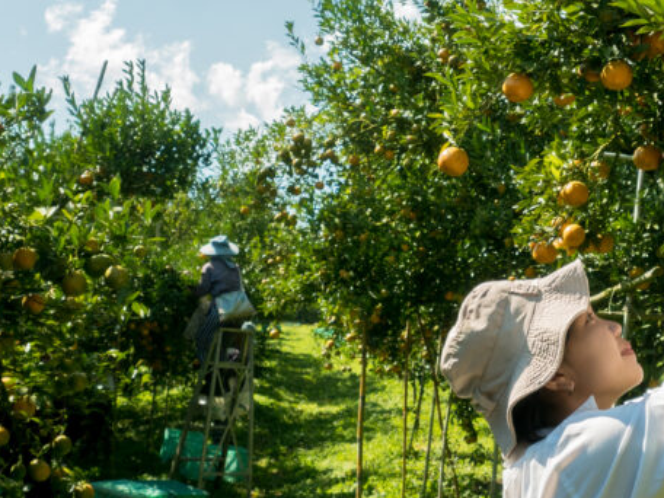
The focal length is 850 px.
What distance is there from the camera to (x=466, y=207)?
6.49 meters

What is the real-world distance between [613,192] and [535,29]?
3.03 ft

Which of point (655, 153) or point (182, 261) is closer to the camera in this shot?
point (655, 153)

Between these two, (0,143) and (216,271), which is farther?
(216,271)

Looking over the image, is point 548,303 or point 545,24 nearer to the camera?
point 548,303

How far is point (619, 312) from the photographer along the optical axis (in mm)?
3281

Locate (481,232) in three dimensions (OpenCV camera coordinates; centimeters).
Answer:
(109, -12, 608)

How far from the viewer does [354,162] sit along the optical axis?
7358 mm

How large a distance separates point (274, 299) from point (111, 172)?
2322mm

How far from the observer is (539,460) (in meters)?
1.48

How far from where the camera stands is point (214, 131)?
13779mm

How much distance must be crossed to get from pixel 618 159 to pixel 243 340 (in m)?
7.60

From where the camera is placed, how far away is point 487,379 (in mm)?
1648

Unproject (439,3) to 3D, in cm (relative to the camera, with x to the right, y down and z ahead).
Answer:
(89, -205, 692)

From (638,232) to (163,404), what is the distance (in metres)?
11.5

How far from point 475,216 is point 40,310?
3609 millimetres

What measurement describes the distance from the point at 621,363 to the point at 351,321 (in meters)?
6.58

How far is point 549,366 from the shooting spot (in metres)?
1.49

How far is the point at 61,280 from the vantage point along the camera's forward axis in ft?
10.8

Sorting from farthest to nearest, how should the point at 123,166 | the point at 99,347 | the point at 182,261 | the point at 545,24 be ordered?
1. the point at 123,166
2. the point at 182,261
3. the point at 99,347
4. the point at 545,24

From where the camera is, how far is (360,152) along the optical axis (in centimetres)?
758

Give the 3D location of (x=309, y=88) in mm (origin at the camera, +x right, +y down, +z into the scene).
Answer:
(-195, -1481, 7827)

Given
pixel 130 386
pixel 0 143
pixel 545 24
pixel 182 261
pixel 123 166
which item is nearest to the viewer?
pixel 545 24
